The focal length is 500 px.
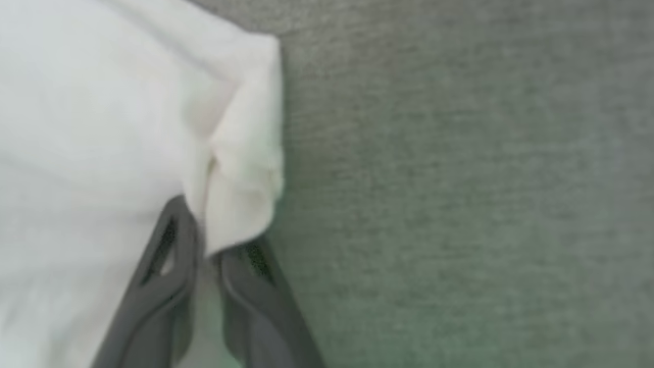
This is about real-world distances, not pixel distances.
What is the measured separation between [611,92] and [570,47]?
11 mm

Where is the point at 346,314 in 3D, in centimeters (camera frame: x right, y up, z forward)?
(0.3, -2.5, 10.0)

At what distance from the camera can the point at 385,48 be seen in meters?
0.10

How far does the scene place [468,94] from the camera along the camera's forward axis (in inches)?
3.89

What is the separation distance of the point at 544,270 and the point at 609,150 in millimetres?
24

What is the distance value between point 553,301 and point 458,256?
1.8cm

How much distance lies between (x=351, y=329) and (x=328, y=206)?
0.02m

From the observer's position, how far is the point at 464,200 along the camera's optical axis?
0.327 ft

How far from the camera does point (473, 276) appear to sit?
100 mm

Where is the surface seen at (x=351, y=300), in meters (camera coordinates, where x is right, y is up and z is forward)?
(0.004, -0.022, 0.100)

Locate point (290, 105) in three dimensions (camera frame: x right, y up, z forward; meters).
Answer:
(-0.007, 0.015, 0.096)

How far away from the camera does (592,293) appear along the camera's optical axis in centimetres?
10.1

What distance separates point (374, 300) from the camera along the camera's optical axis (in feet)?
0.33

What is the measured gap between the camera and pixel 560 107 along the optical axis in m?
0.10

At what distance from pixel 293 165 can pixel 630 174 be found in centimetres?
5.8

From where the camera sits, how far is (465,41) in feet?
0.32

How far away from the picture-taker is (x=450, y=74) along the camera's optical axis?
0.323 feet
